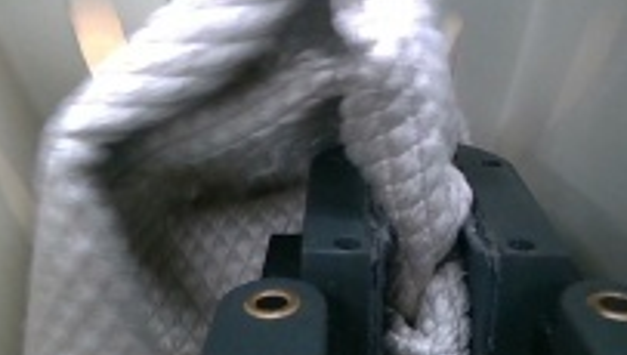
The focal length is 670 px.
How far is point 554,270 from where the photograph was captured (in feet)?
0.251

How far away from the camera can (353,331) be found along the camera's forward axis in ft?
0.252

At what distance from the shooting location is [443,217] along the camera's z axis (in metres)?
0.087

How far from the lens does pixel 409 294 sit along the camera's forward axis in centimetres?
8.8

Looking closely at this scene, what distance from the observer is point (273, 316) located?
0.227ft

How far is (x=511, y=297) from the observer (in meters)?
0.077

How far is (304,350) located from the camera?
64mm
